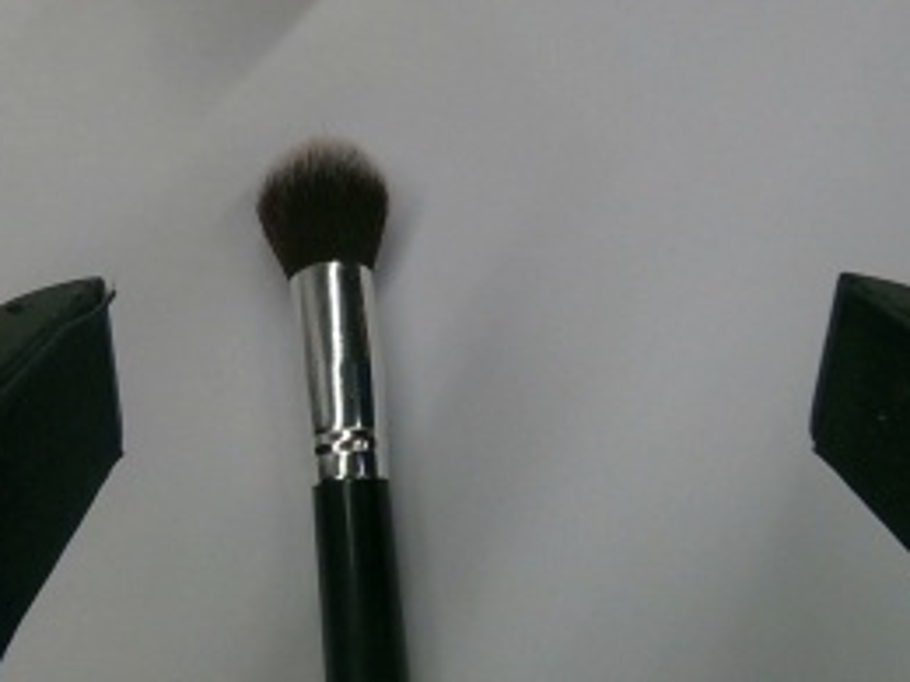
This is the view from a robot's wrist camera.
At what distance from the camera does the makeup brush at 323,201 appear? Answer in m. 0.185 m
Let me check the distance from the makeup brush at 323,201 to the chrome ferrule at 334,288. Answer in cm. 2.2 cm
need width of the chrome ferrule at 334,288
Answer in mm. 17 mm
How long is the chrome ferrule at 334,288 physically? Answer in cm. 5.0 cm
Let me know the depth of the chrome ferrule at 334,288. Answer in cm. 17.9 cm
